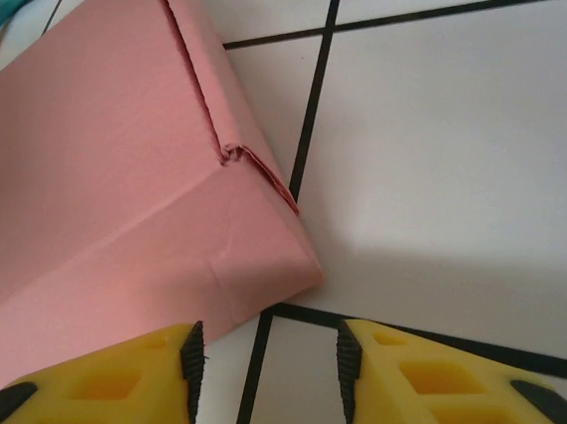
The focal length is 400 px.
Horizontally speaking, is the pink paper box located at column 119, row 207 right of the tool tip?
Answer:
no
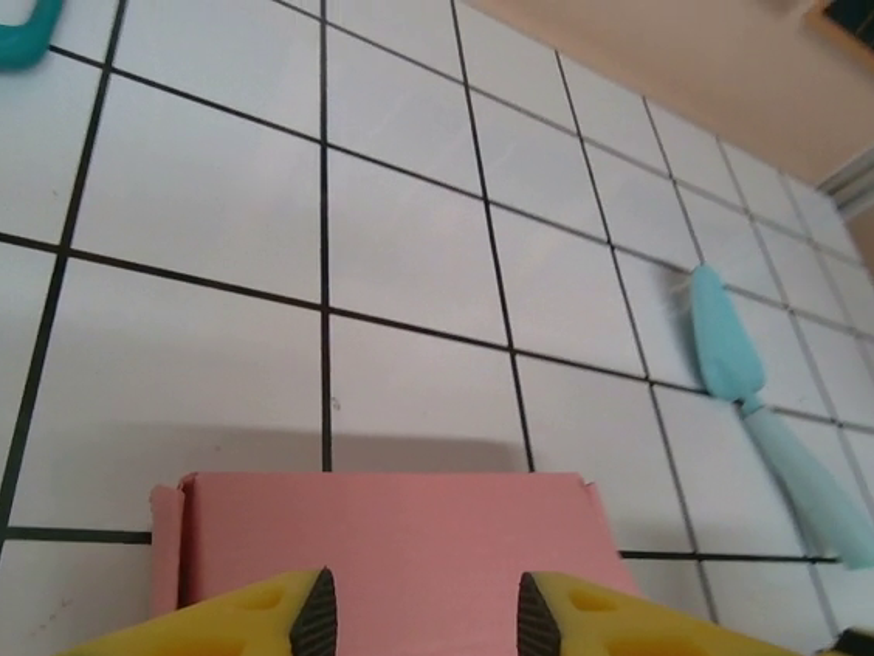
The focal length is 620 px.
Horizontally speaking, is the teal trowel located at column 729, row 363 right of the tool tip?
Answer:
yes
